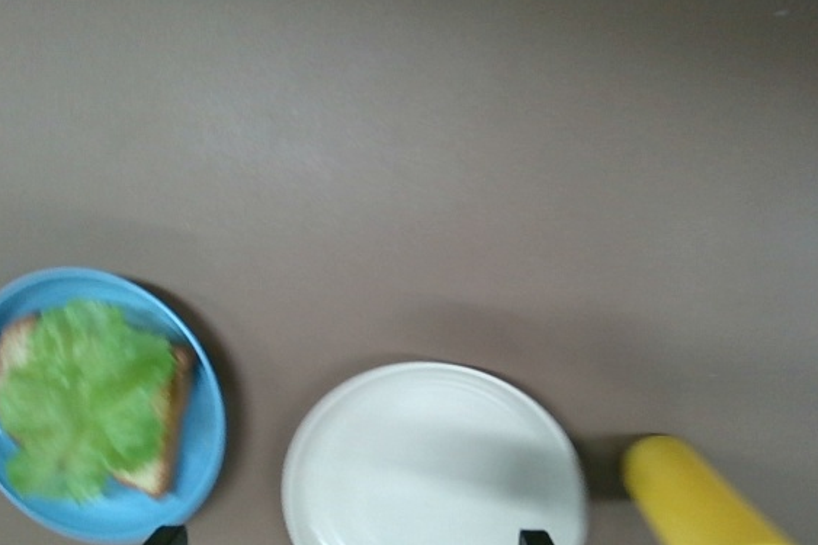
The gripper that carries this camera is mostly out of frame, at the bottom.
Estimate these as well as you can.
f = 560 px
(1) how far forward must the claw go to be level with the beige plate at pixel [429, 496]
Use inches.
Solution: 8.7
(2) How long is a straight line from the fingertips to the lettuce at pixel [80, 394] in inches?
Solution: 11.5
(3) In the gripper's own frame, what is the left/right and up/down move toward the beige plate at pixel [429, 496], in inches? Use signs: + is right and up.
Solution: [1.4, -3.0]
